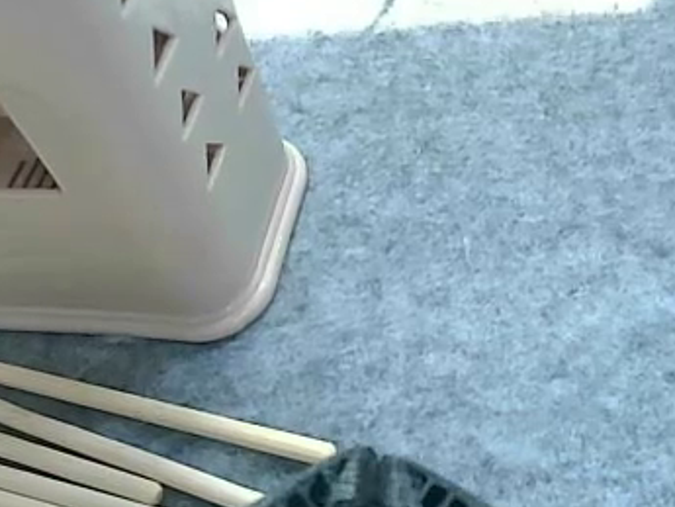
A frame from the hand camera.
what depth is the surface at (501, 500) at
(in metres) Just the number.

0.191

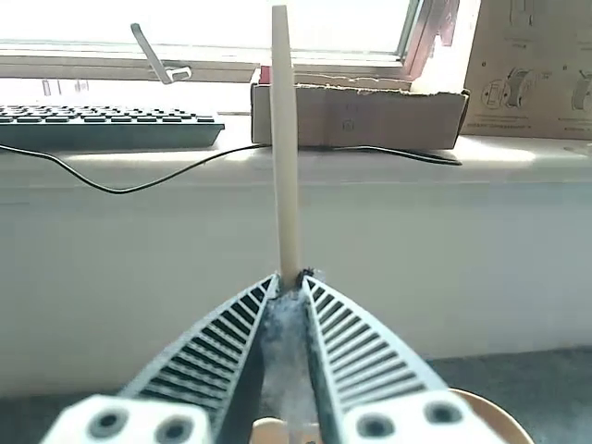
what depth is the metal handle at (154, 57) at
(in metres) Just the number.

0.613

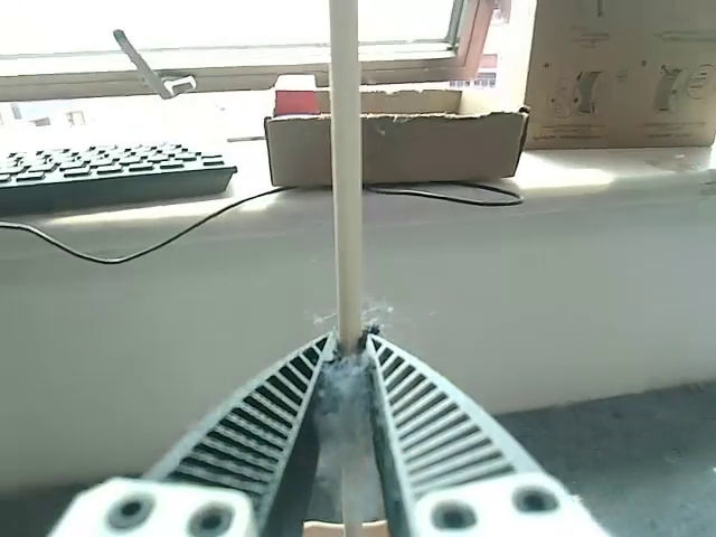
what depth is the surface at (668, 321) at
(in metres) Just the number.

0.520

